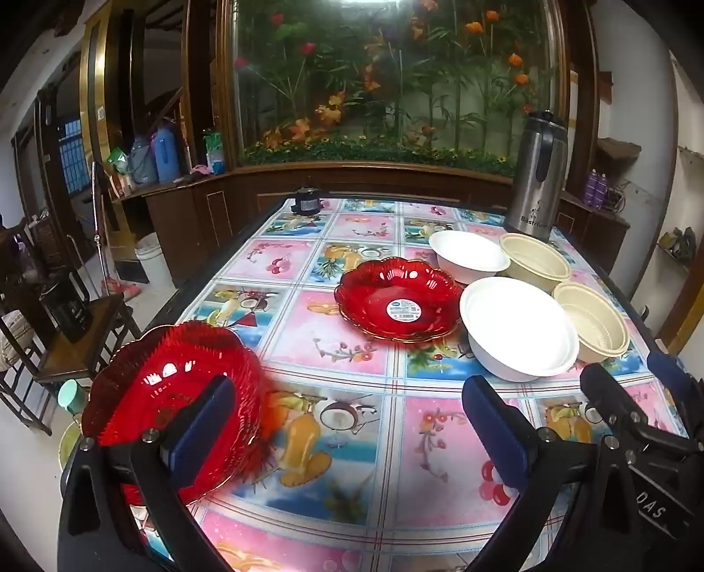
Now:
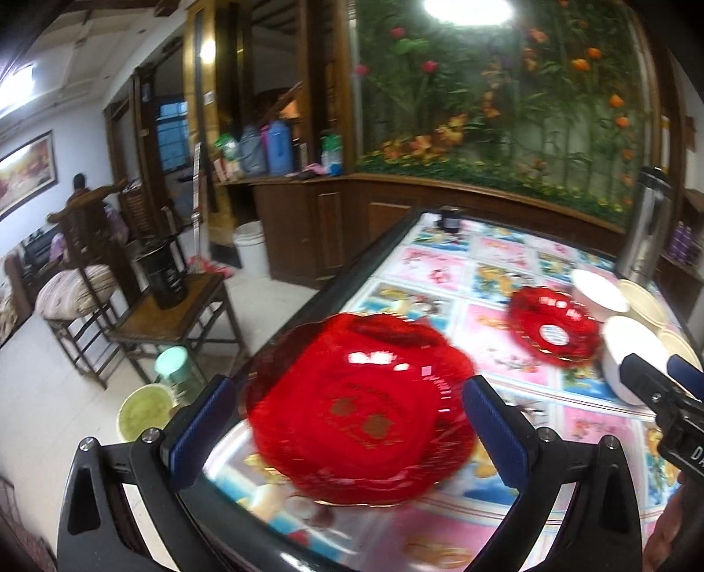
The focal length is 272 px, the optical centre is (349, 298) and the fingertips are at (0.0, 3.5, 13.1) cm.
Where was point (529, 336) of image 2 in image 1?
[357, 319]
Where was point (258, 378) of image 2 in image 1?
[98, 403]
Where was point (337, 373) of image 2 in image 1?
[158, 387]
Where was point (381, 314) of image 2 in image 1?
[190, 321]
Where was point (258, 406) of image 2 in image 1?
[105, 429]
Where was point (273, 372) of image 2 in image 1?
[109, 395]
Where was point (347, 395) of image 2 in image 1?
[168, 407]
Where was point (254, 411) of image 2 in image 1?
[102, 434]
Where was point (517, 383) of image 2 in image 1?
[342, 376]
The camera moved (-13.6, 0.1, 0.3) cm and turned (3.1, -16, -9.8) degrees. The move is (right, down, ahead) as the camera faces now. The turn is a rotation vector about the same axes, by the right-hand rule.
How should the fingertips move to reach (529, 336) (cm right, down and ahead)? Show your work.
Match in image 1: (357, 319)
Lens distortion: too large to triangulate
Depth ~ 27.5 cm
Right of the camera ~ 22.0 cm
Down from the camera ~ 4.7 cm
From the fingertips = (right, down, depth) - fingertips = (22.0, 4.7, 27.5) - (0.0, 3.5, 13.1) = (22.0, 1.2, 14.4) cm
Between the fingers? no
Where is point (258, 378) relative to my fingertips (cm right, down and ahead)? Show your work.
Match in image 1: (98, 403)
Lens distortion: too large to triangulate
Depth ~ 25.8 cm
Right of the camera ~ -9.2 cm
Down from the camera ~ 8.2 cm
From the fingertips = (right, down, depth) - fingertips = (-9.2, 8.2, 25.8) - (0.0, 3.5, 13.1) = (-9.2, 4.7, 12.7) cm
Between the fingers? no
